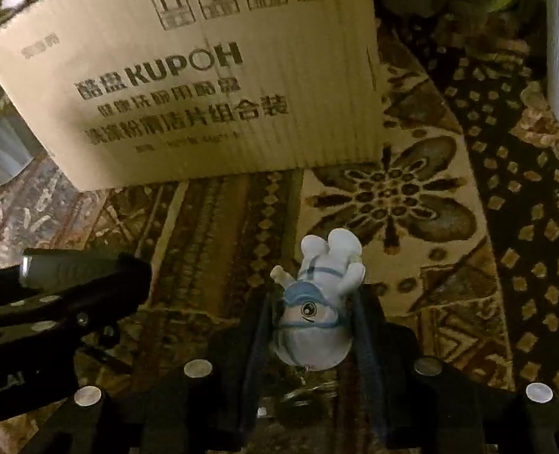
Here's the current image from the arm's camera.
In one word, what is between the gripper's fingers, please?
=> Figurine
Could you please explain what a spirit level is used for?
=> A spirit level is used to check whether a surface is perfectly horizontal or vertical.
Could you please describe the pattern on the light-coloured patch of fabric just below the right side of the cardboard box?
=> It has a large flower-like motif with dark petals and a cluster of small round shapes in the middle.
If I'm looking through this camera, how far away is the small white figurine near (313,304)? Round it.
=> 11 centimetres
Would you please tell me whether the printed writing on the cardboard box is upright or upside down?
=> The writing on the box is upright, though slightly tilted.
Is the surface at (100,213) or is the surface at (254,376) the farther one from the camera?
=> the surface at (100,213)
Compute the norm of the vector from the small white figurine near (313,304) to the surface at (167,335). Round it.
=> 10 centimetres
